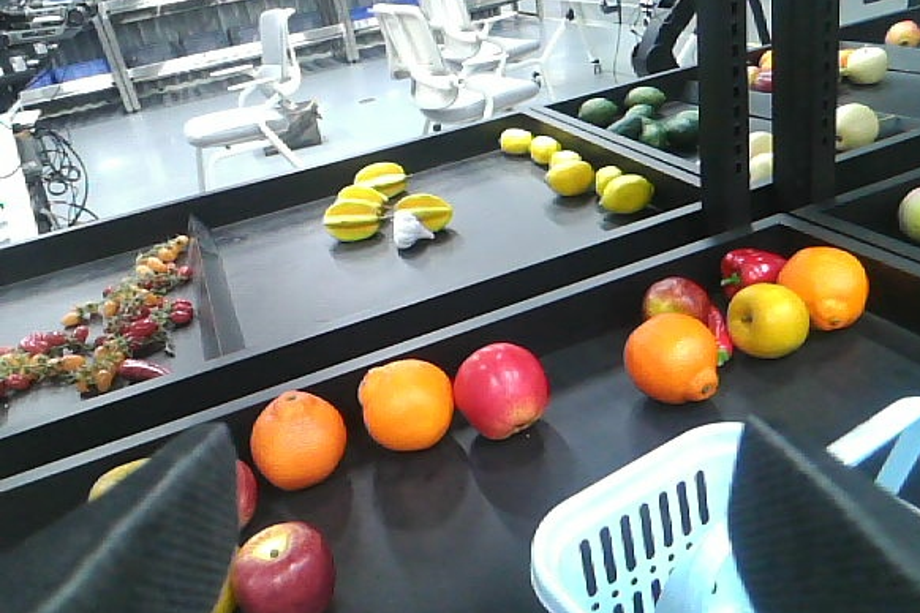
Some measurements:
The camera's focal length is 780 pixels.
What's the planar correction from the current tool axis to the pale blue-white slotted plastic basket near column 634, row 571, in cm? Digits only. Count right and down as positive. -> (+10.1, +30.3)
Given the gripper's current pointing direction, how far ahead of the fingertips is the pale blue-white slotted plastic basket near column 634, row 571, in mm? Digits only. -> 309
